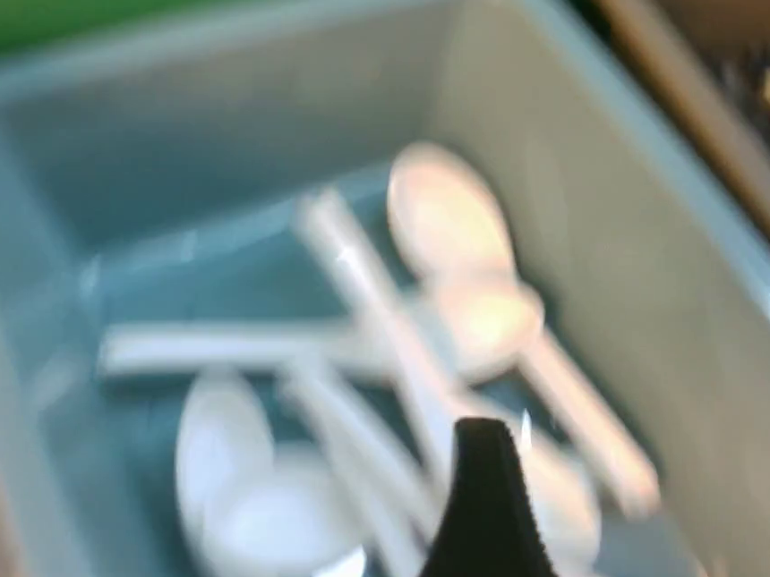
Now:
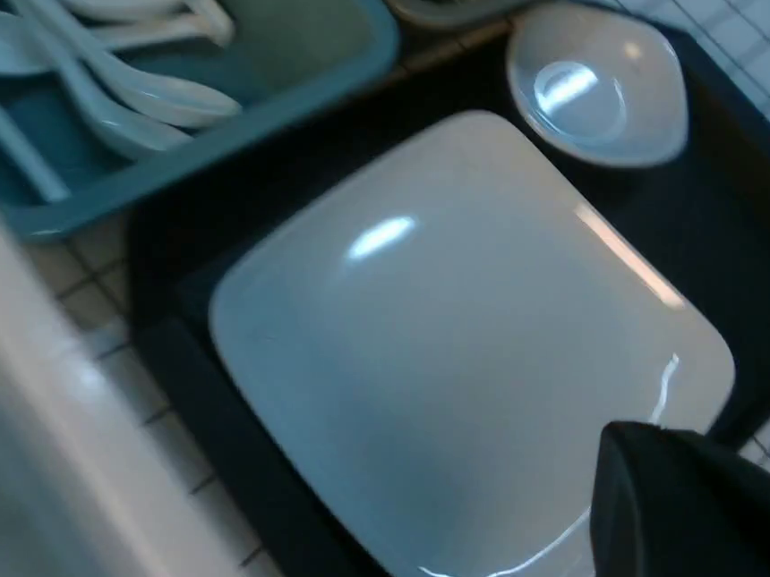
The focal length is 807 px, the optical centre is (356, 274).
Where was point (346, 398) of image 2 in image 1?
out of view
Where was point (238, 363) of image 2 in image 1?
out of view
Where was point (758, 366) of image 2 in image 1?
out of view
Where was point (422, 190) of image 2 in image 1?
out of view
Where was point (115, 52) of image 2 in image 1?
hidden
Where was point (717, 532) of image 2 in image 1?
on the gripper
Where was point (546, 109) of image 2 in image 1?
out of view
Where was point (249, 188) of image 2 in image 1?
out of view
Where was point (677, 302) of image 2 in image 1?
out of view
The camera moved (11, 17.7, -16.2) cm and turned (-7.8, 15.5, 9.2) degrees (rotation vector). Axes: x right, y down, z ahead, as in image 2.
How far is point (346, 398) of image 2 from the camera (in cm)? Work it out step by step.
In image 1: out of view, so can't triangulate
Depth ≈ 40.7 cm
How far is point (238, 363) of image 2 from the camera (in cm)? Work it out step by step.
In image 1: out of view, so can't triangulate
Depth ≈ 39.3 cm
